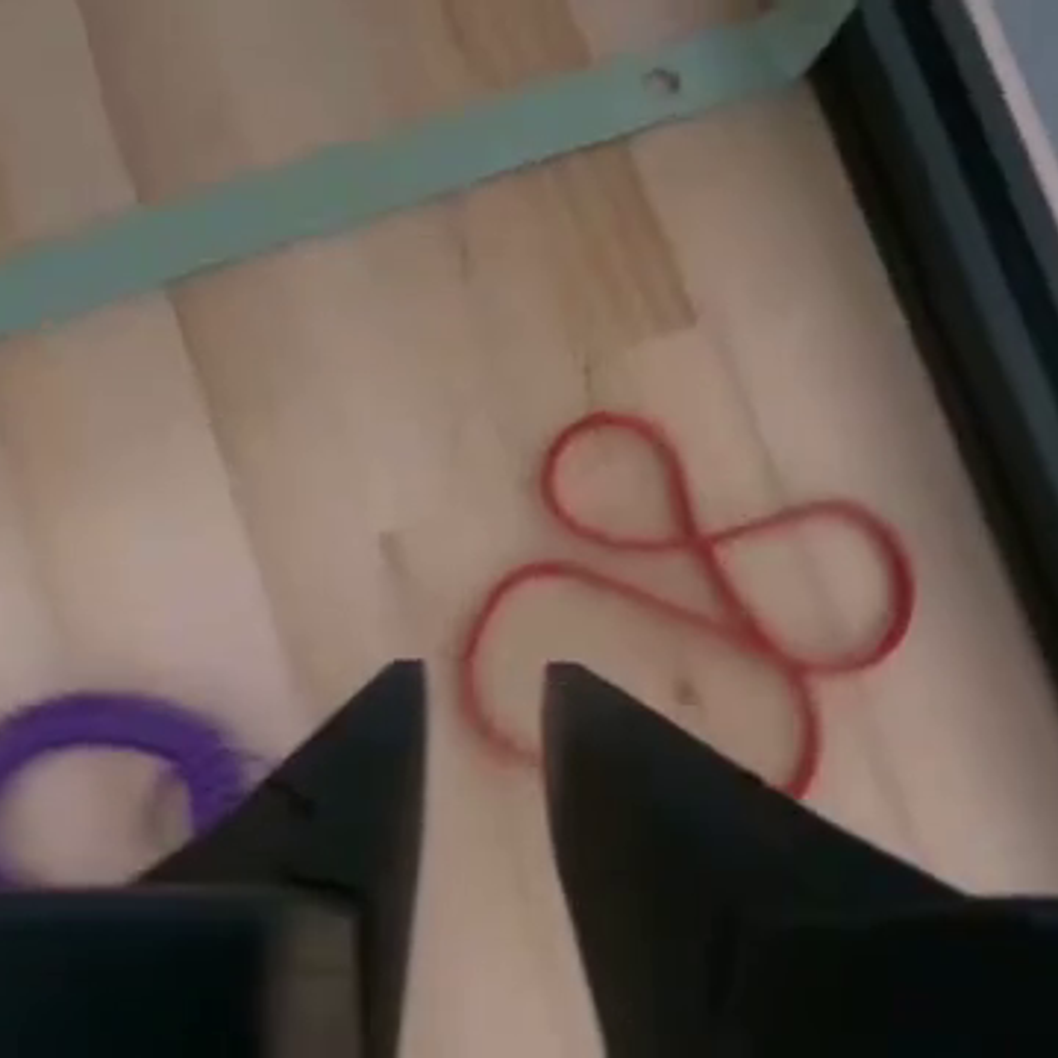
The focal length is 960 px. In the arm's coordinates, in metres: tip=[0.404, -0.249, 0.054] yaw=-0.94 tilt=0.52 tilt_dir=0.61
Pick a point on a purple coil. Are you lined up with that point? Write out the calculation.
Purple coil: pixel (86, 718)
Spot straight below the gripper: (466, 694)
Offset right in the image ≈ -0.065 m
Offset up in the image ≈ -0.004 m
Image right, in the arm's axes = (cos(yaw), sin(yaw)) = (cos(-0.94), sin(-0.94)) = (0.590, -0.808)
Image up, in the arm's axes = (-sin(yaw), cos(yaw)) = (0.808, 0.590)
Move = offset right * image right + offset up * image up = -0.065 * (0.590, -0.808) + (-0.004) * (0.808, 0.590) = (-0.042, 0.050) m
Goal = tip + move = (0.404, -0.249) + (-0.042, 0.050) = (0.362, -0.199) m
Length of the move = sqrt((-0.042)^2 + 0.050^2) = 0.065 m
Lined up (within 0.02 m)? 0.065 >= 0.02, so no
